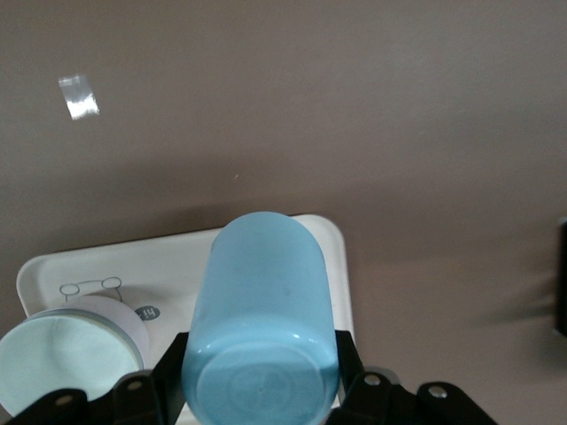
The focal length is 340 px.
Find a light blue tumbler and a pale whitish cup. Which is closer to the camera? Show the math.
Light blue tumbler: pixel (260, 363), depth ≈ 11.7 cm
Pale whitish cup: pixel (81, 344), depth ≈ 32.6 cm
Compare the depths: 11.7 < 32.6
Answer: light blue tumbler
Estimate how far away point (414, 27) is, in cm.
28.5
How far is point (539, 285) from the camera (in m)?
0.36
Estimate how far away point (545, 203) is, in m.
0.33
